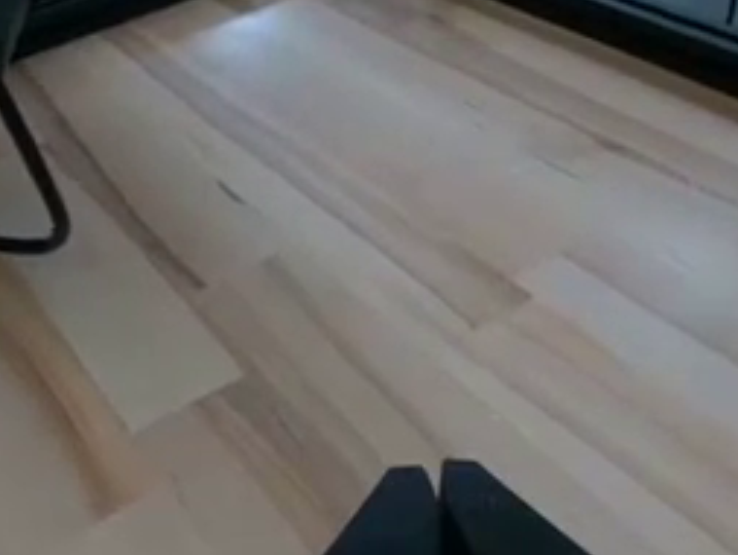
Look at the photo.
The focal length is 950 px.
Input: Find the depth of the spot at pixel x=249, y=226.
Output: About 374 millimetres.
Input: I need to know which of the spot at pixel x=681, y=404 and the spot at pixel x=316, y=165 is farther from the camera.
Output: The spot at pixel x=316, y=165.
Input: Is the spot at pixel x=494, y=305 less than 700 millimetres out from the lens? True or false?
Output: True.
